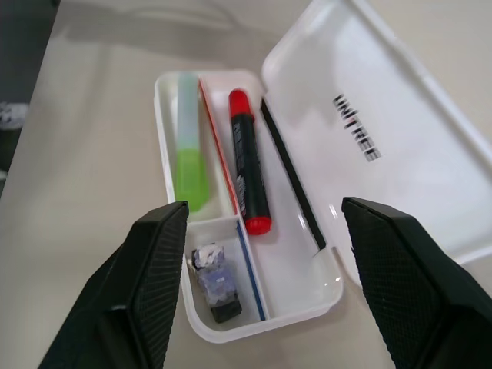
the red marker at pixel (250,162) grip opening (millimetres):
17
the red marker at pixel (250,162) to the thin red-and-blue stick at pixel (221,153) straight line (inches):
0.9
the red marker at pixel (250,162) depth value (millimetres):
211
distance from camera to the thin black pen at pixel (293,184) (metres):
0.217
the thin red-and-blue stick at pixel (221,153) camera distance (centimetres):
21.4
